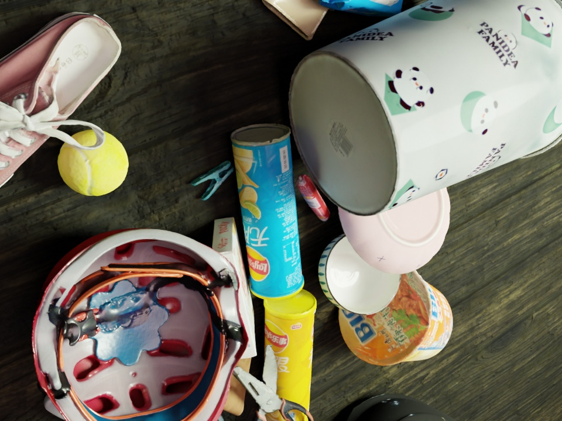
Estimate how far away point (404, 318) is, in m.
0.753
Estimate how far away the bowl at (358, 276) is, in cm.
75.9
